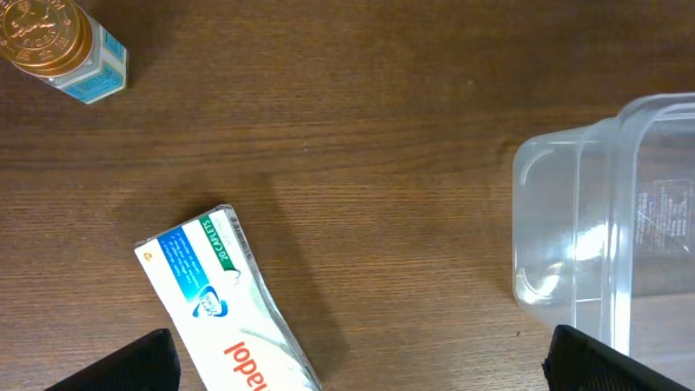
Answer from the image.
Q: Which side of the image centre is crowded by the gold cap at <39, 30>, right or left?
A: Left.
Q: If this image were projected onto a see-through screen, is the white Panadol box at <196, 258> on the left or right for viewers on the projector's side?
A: Left.
